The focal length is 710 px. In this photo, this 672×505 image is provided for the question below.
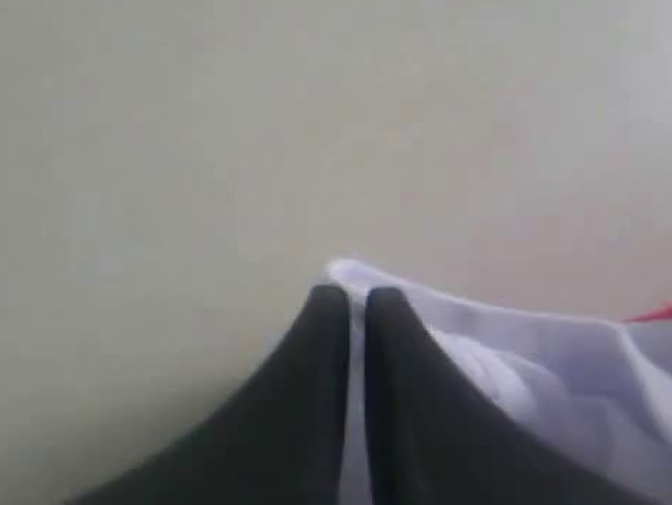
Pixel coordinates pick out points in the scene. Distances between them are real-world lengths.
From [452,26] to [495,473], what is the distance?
150 mm

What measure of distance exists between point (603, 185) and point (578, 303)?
35mm

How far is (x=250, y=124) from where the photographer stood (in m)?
0.169

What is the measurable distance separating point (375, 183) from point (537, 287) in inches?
1.90

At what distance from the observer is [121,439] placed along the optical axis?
14.7cm

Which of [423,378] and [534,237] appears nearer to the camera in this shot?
[423,378]

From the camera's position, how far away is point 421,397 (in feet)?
0.269

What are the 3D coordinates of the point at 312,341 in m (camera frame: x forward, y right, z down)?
(0.095, -0.003, 0.012)

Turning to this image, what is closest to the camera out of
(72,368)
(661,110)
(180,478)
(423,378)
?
(180,478)

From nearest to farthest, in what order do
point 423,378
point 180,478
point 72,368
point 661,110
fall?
point 180,478, point 423,378, point 72,368, point 661,110

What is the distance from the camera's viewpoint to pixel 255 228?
0.163 metres

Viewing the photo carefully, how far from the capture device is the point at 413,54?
18.4 cm

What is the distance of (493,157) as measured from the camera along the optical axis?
0.601 feet

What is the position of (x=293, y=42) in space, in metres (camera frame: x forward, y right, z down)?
(0.176, -0.011, -0.053)

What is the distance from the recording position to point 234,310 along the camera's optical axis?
15.8cm

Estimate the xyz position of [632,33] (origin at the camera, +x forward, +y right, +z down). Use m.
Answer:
(0.205, 0.089, -0.065)

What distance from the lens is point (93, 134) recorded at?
0.521 ft

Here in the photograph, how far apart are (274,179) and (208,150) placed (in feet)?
0.054

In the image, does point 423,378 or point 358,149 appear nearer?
point 423,378

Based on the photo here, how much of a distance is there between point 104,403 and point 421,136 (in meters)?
0.095

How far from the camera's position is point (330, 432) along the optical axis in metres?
0.077

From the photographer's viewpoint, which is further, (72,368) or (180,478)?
(72,368)

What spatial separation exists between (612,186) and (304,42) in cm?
9.2
